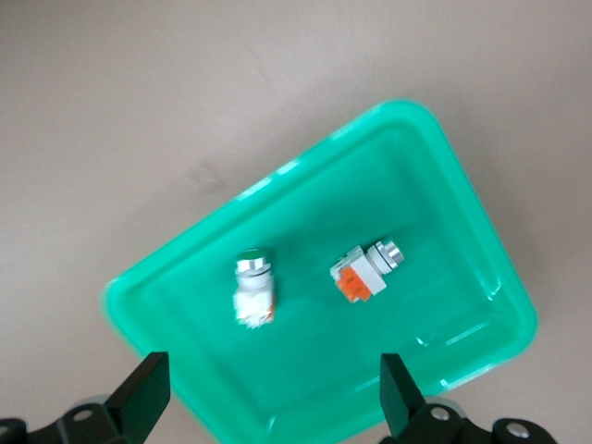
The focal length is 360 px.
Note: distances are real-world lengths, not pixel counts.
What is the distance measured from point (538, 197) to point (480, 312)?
0.118 meters

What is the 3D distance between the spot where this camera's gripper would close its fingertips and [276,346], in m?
0.206

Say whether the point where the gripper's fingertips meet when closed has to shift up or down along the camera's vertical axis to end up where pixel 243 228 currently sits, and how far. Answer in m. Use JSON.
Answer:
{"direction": "up", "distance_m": 0.060}

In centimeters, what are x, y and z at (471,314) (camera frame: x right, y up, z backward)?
(16.7, -8.6, -34.5)

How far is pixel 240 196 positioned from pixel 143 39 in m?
0.144

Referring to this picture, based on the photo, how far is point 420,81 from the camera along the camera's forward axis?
0.285 m

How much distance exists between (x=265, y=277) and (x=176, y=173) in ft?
0.394

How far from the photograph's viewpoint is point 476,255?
318mm

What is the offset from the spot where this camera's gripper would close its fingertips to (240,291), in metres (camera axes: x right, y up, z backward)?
(-0.042, 0.004, -0.155)

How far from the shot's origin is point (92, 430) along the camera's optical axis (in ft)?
0.314

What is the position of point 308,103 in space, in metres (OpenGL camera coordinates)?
(0.008, 0.100, -0.292)

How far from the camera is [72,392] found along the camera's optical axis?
390 millimetres

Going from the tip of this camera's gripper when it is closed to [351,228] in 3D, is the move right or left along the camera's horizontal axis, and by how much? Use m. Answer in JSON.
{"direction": "right", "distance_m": 0.058}

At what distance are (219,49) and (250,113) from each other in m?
0.053

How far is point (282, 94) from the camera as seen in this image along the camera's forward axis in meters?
0.291

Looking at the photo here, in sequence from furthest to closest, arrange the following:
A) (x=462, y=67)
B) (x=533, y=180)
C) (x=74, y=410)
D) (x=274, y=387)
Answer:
(x=274, y=387) → (x=533, y=180) → (x=462, y=67) → (x=74, y=410)

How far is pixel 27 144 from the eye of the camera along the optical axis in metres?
0.307

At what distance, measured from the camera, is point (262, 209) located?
315mm

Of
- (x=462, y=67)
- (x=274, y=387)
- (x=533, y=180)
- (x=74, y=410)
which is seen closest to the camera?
(x=74, y=410)

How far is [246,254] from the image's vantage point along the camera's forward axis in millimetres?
323

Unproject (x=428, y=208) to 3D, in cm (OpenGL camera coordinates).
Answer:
(11.3, 1.5, -31.3)

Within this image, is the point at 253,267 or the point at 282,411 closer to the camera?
the point at 253,267

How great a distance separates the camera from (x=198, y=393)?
348 millimetres

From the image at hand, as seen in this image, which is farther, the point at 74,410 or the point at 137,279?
the point at 137,279

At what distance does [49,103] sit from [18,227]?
12.2cm

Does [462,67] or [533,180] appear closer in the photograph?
[462,67]

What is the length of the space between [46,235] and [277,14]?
0.936ft
